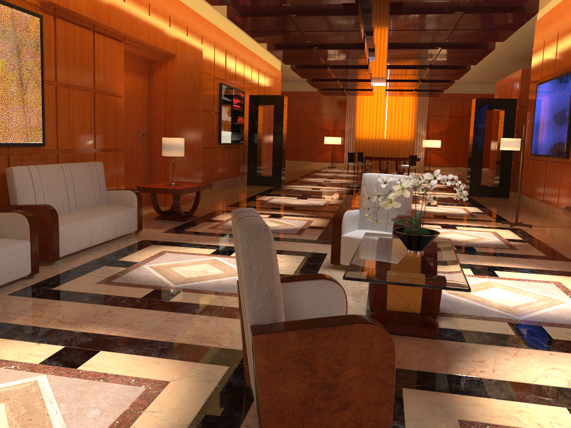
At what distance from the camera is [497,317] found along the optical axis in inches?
147

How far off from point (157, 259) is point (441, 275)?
3.14 metres

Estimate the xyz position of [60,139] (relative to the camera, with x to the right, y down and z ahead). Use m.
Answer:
(-2.74, -0.67, 6.01)

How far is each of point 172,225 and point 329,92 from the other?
1412 centimetres

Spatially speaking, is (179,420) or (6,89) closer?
(179,420)

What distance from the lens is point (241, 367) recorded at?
2.80 m

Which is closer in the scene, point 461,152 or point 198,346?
point 198,346

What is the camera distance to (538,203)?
9867 millimetres

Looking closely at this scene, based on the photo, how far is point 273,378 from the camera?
1.85 m

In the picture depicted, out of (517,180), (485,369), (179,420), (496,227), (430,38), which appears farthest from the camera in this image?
(517,180)

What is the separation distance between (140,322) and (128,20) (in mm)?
5190

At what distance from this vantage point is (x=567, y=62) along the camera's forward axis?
8.52 meters

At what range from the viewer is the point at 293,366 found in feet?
6.11

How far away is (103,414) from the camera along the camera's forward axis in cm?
229

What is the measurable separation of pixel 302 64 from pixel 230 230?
728cm

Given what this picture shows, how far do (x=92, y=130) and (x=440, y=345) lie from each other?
5.32 m

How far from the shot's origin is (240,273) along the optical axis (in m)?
2.17

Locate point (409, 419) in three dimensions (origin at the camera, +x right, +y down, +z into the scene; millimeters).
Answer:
(581, 1061, 2323)

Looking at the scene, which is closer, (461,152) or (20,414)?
(20,414)

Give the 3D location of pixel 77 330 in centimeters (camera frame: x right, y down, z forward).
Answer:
(-137, 90, 326)

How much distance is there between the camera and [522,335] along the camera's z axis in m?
3.42

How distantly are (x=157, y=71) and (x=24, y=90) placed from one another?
12.5 ft

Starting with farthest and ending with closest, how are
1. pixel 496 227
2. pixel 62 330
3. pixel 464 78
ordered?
1. pixel 464 78
2. pixel 496 227
3. pixel 62 330
